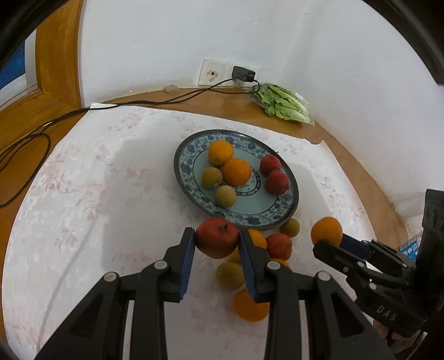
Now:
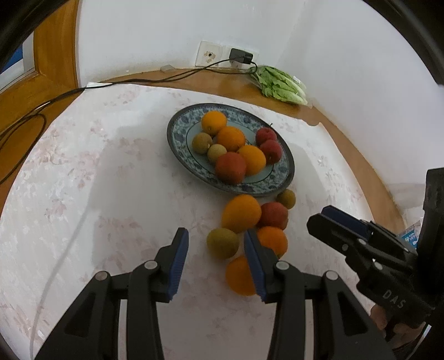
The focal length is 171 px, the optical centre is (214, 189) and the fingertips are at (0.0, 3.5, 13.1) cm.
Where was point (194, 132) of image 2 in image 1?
[201, 162]
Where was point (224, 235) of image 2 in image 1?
[231, 268]
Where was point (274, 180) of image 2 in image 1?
[279, 209]
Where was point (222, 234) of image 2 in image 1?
[230, 267]
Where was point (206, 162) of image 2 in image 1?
[213, 196]
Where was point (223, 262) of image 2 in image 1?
[231, 293]
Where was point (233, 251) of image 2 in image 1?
[240, 283]
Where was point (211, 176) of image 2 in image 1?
[219, 210]
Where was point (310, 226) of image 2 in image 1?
[316, 252]
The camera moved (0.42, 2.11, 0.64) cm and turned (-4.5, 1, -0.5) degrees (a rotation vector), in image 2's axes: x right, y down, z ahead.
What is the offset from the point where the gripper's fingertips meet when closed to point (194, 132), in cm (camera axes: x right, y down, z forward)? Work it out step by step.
In image 1: (201, 162)
Lens distortion: too large to triangulate
Depth ≈ 21.8 cm
Right of the camera ≈ -2.6 cm
Down from the camera ≈ -7.7 cm
From the fingertips = (right, down, depth) − fingertips = (-2.6, -7.7, 21.8) − (0.0, 3.5, 13.1) = (-2.6, -11.2, 8.7) cm
Would the fingertips close on that exact spot? no
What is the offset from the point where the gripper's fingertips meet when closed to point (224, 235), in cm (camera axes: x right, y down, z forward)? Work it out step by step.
In image 1: (231, 268)
Lens distortion: too large to triangulate
Depth ≈ 13.0 cm
Right of the camera = (x − centre x) × depth ÷ focal length = (224 − 214) × 13.0 ÷ 171 = 0.8 cm
Down from the camera = (y − centre y) × depth ÷ focal length = (235 − 189) × 13.0 ÷ 171 = 3.5 cm
From the fingertips = (right, down, depth) − fingertips = (0.8, 3.5, 13.0) − (0.0, 3.5, 13.1) = (0.8, 0.0, -0.1) cm
Would the fingertips close on that exact spot? yes
